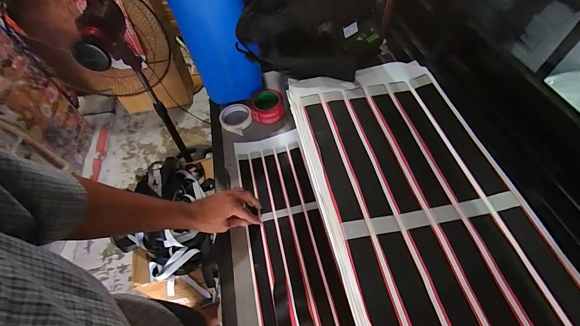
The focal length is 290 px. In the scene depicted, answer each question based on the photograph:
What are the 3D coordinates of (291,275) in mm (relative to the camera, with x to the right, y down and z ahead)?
(3, 231, 587)

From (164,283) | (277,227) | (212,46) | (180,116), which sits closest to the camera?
(277,227)

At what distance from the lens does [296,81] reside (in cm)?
47.5

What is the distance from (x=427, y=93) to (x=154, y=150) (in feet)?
6.35

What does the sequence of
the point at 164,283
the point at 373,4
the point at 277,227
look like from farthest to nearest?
the point at 164,283, the point at 277,227, the point at 373,4

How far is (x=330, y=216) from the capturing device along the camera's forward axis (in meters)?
0.32

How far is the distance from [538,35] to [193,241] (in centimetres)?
104.6

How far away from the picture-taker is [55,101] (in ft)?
5.91

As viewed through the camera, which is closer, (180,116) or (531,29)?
(531,29)

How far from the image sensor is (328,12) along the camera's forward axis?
0.46m

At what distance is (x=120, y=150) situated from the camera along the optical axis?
6.751ft

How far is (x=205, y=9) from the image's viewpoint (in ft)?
2.24

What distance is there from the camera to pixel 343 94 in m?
0.43

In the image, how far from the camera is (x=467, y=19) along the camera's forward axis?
38.3 centimetres

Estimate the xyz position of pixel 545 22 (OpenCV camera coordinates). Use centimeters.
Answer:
(39.0, -21.4, 43.5)

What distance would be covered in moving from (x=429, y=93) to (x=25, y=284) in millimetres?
524

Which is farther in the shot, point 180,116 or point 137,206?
point 180,116

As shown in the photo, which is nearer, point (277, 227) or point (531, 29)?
point (531, 29)

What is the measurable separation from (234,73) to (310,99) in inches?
18.98

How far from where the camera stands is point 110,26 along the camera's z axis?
3.381ft

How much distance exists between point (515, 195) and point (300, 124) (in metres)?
0.27

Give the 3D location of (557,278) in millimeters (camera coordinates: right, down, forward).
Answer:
(270, 116, 288)

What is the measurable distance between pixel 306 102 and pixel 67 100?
7.459ft
